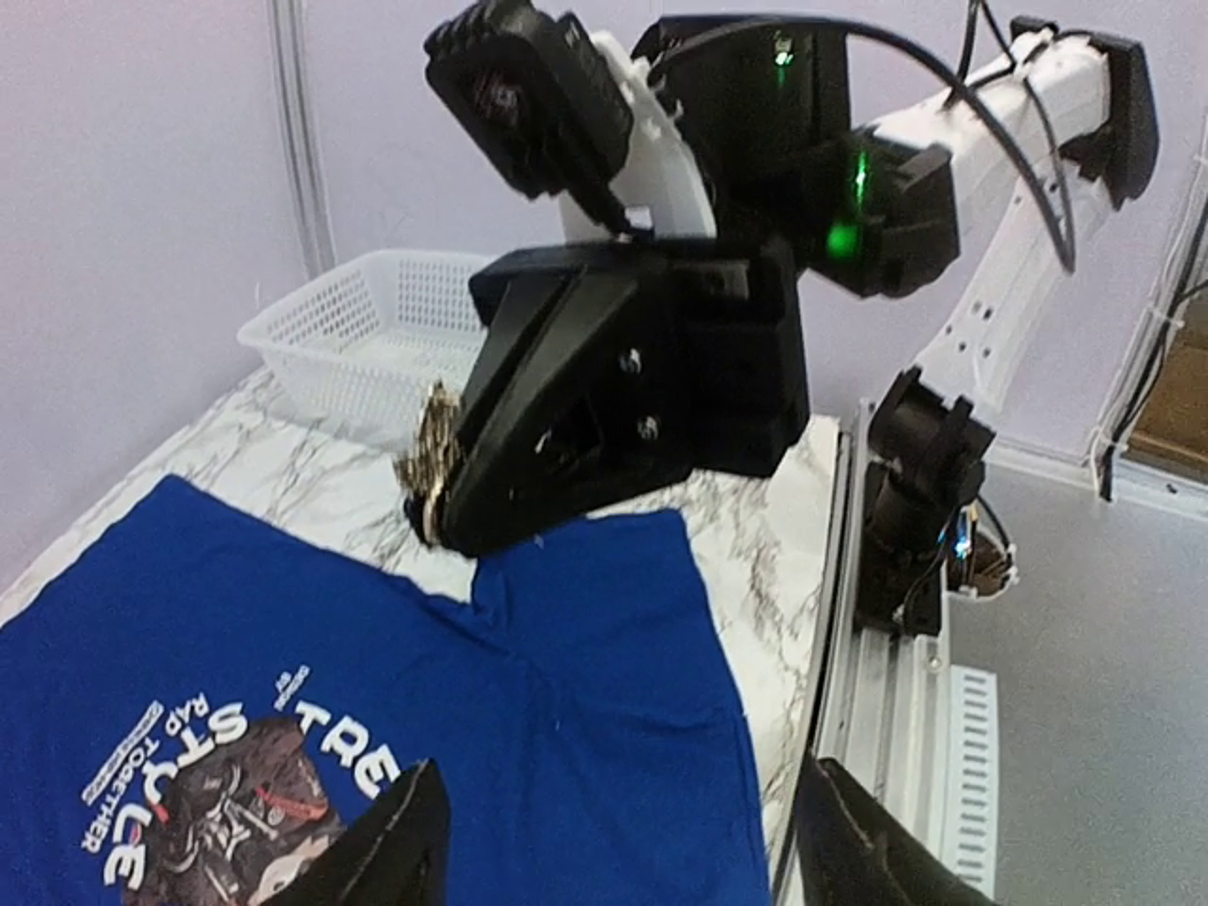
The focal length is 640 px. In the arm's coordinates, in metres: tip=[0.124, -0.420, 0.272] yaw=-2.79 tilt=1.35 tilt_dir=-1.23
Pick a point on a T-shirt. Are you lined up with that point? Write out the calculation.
T-shirt: pixel (219, 684)
Spot straight below the gripper: below the image
Offset right in the image ~ -0.279 m
Offset up in the image ~ 0.163 m
Image right, in the arm's axes = (cos(yaw), sin(yaw)) = (cos(-2.79), sin(-2.79)) = (-0.939, -0.344)
Image up, in the arm's axes = (-sin(yaw), cos(yaw)) = (0.344, -0.939)
Move = offset right * image right + offset up * image up = -0.279 * (-0.939, -0.344) + 0.163 * (0.344, -0.939) = (0.318, -0.057) m
Target = tip + move = (0.124, -0.420) + (0.318, -0.057) = (0.442, -0.477) m
Length of the move = sqrt(0.318**2 + (-0.057)**2) = 0.323 m
Lined up (within 0.02 m)? 0.323 >= 0.02, so no
